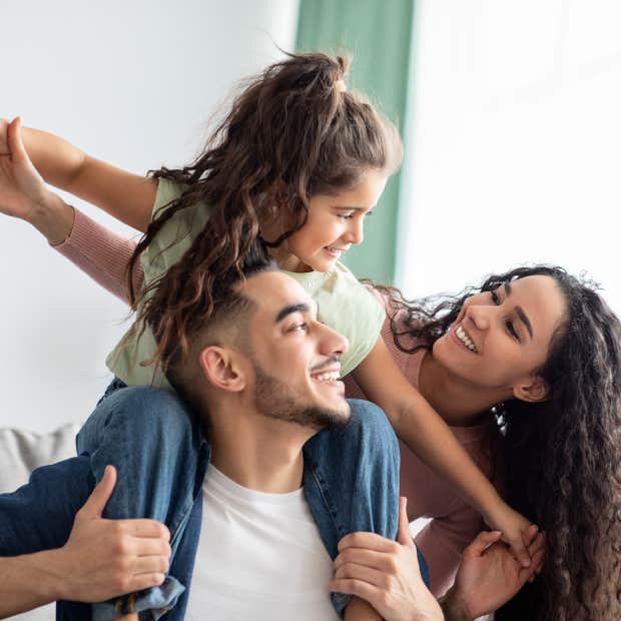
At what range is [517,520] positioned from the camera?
1.80 metres

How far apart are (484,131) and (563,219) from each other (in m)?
0.44

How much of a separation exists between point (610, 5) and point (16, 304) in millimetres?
2012

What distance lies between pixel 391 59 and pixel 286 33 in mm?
501

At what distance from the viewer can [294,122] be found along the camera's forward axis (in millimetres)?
1725

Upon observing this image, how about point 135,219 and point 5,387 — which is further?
point 5,387

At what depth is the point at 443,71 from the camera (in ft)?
10.5

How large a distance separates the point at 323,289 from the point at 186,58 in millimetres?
1771

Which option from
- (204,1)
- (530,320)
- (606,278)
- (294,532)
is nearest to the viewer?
(294,532)

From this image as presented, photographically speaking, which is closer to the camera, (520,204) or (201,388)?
(201,388)

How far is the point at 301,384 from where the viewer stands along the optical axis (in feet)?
5.05

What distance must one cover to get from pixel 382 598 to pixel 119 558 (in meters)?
0.43

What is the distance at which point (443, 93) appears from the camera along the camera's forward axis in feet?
10.4

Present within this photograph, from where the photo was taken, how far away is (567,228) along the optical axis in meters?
2.81

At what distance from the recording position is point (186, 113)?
332 cm

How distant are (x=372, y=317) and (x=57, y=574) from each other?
0.78 m

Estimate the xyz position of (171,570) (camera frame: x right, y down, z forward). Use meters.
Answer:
(-0.22, 0.41, 1.47)

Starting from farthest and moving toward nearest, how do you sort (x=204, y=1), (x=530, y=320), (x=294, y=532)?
1. (x=204, y=1)
2. (x=530, y=320)
3. (x=294, y=532)

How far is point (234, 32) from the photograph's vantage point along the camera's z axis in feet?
11.2

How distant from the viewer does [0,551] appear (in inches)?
55.7

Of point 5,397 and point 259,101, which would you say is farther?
point 5,397

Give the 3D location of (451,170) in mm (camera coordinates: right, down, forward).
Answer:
(472, -468, 3125)

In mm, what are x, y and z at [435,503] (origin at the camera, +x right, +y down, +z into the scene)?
(277, 428, 2070)
